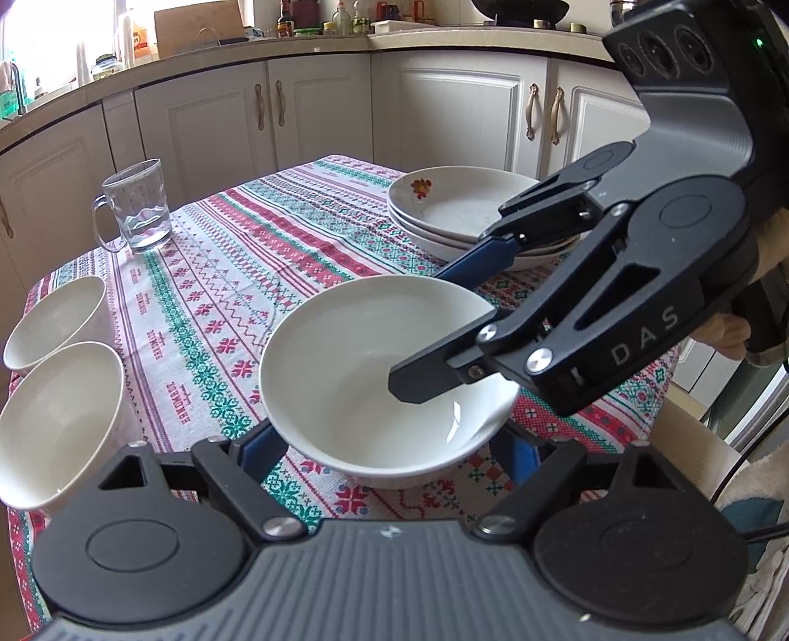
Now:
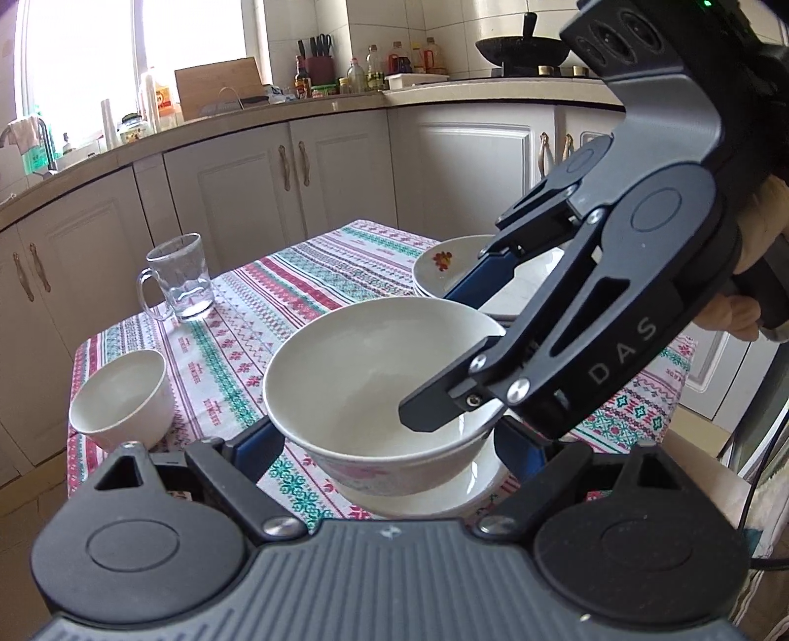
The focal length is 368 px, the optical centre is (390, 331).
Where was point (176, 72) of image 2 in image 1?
[155, 13]
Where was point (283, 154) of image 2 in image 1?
[259, 92]
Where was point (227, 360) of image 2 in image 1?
[178, 289]
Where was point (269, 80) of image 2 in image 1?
[251, 22]
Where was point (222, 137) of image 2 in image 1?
[196, 74]
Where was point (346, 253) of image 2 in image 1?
[317, 184]
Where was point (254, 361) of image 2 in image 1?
[206, 289]
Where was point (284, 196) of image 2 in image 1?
[257, 135]
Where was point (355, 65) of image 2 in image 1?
[341, 10]
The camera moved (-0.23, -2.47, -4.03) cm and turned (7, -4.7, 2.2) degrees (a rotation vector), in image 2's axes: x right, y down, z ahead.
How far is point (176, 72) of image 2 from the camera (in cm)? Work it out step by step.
In image 1: (155, 13)
Lens distortion: too large to triangulate
Depth by eye ≈ 96.2 cm
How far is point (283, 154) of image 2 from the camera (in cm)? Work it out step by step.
In image 1: (259, 92)
Lens distortion: too large to triangulate
Depth by eye ≈ 96.9 cm
